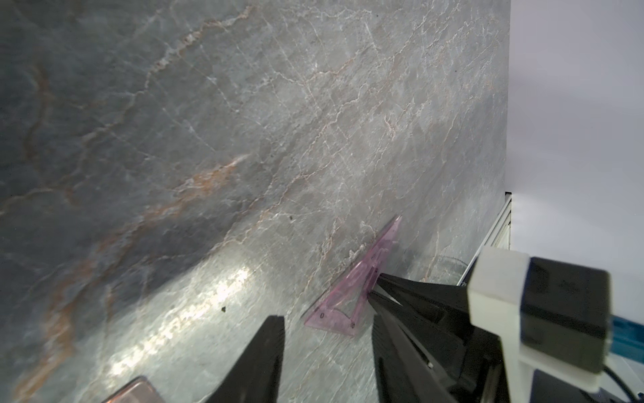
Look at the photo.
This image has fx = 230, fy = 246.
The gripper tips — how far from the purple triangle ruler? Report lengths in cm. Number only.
9.0
